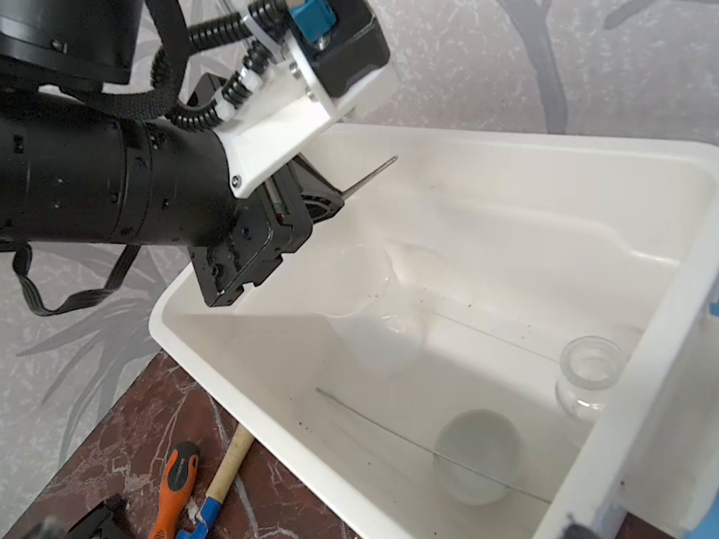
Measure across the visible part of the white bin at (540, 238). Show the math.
Physical span ≈ 24.0 cm
Edge pixels: (332, 509), (686, 143)
Span in the image = √((686 - 332)² + (509 - 143)²) = 509 px
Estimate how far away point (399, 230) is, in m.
0.46
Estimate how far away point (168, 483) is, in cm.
47.1
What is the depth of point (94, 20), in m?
0.17
